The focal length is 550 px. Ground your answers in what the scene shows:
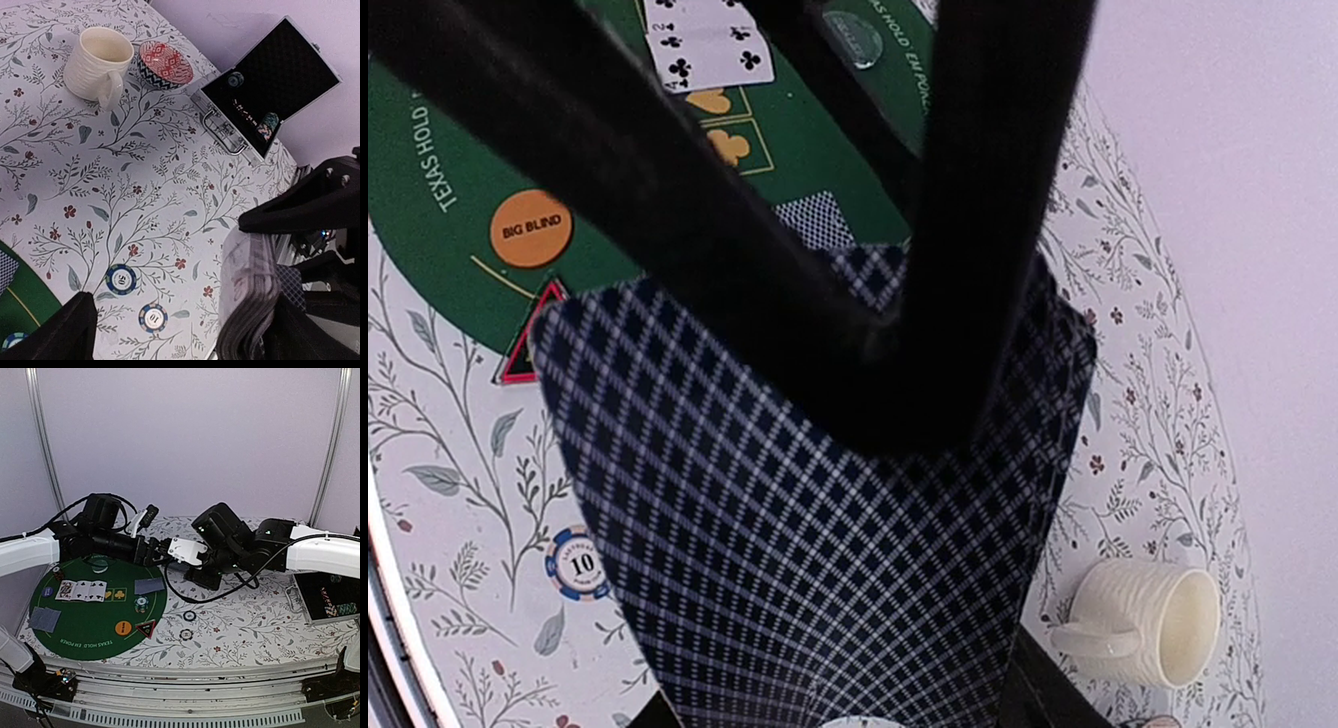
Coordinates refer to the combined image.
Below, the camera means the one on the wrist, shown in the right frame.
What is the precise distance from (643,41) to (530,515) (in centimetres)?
31.6

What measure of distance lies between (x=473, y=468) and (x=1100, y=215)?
54.2cm

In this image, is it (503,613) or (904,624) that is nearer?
(904,624)

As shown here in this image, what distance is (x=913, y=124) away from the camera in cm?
40.2

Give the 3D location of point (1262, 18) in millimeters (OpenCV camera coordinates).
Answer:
(392, -331, 346)

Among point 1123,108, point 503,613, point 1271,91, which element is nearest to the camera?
point 503,613

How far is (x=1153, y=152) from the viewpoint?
50.9cm

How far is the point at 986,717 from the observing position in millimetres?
73

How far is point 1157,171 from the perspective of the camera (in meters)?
0.509

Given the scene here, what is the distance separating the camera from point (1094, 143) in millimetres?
515

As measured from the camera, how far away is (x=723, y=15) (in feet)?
1.147

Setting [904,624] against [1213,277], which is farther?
[1213,277]

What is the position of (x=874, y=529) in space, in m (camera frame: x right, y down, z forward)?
(0.003, 0.020, 0.066)

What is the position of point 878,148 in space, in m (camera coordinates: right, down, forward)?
(0.005, -0.047, 0.114)

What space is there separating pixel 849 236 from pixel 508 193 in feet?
0.706

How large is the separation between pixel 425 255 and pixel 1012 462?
1.051 feet

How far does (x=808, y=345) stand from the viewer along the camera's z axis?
4.9cm

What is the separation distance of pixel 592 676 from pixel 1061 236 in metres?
0.474

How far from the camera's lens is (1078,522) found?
385 mm

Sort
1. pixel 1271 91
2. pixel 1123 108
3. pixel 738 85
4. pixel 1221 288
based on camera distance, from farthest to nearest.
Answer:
pixel 1123 108 > pixel 1221 288 > pixel 1271 91 > pixel 738 85

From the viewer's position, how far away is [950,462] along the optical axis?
6.2 centimetres

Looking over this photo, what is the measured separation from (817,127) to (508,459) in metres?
0.291

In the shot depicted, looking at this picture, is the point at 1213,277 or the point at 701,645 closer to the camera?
the point at 701,645
